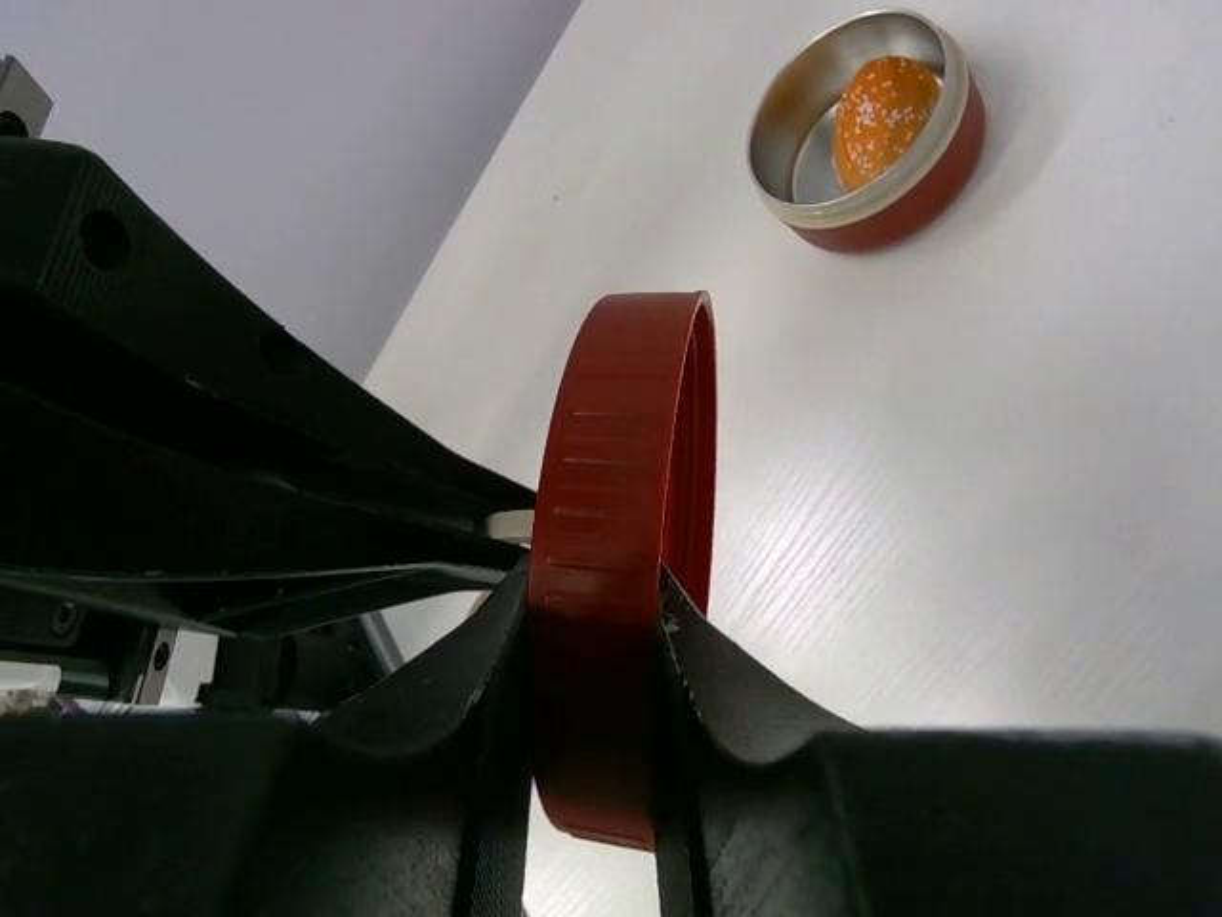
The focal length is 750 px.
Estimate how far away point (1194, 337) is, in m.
0.299
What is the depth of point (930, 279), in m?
0.382
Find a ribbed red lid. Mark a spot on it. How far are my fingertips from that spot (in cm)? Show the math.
Where the fingertips would meet: pixel (592, 566), depth ≈ 14.9 cm
Ribbed red lid: pixel (611, 497), depth ≈ 11.2 cm
Ahead = object depth - fingertip depth = 11.2 - 14.9 = -3.7 cm
Right of the fingertips ≈ 0.4 cm
Down from the fingertips ≈ -1.5 cm
Distance = sqrt(ahead^2 + right^2 + down^2) = sqrt((-3.7)^2 + 0.4^2 + (-1.5)^2) = 4.0 cm
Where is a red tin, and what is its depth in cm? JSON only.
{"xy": [915, 207], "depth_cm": 37.1}
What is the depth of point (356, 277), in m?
0.764
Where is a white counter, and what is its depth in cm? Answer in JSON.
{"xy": [993, 537], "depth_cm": 33.1}
